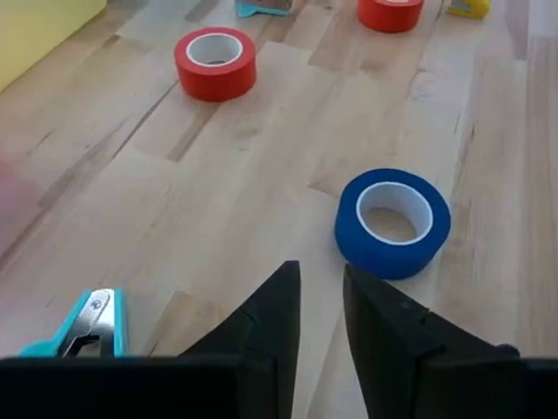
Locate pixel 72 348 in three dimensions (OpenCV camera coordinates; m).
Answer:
(-0.098, 0.066, 0.180)

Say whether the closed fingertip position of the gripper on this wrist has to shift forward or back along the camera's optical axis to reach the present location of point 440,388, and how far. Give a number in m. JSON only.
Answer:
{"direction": "back", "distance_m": 0.058}

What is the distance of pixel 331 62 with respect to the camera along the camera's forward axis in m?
0.32

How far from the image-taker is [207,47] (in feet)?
0.99

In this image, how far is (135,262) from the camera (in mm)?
217

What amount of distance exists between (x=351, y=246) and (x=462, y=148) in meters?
0.13

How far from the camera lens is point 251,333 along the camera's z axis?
0.215ft

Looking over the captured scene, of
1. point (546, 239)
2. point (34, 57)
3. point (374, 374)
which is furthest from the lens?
point (34, 57)

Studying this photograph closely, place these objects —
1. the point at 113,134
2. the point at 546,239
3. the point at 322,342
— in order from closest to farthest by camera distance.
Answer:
the point at 322,342, the point at 546,239, the point at 113,134

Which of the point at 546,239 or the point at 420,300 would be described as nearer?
the point at 420,300

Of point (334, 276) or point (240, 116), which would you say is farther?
point (240, 116)

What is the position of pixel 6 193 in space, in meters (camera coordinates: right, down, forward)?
(-0.174, -0.010, 0.243)

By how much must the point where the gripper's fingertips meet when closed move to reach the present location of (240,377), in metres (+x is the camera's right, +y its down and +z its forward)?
(-0.017, -0.004, -0.072)

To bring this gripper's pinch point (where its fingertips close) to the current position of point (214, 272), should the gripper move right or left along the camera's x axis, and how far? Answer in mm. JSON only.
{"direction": "left", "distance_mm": 49}

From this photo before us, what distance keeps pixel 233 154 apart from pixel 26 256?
139 millimetres

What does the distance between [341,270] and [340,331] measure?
34 millimetres

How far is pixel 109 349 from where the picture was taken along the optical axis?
18.0 cm

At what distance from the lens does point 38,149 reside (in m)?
0.26

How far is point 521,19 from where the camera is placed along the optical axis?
1.185ft

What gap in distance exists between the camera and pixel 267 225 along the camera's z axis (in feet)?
0.76

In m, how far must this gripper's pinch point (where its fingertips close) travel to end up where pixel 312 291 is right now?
0.10

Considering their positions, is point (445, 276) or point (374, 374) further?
point (445, 276)

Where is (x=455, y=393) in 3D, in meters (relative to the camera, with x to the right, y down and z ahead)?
(0.023, 0.024, 0.047)

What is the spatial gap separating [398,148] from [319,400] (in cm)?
17.4

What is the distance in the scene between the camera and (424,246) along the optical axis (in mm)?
194

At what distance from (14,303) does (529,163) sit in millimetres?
332

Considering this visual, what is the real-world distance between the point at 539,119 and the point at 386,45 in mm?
139
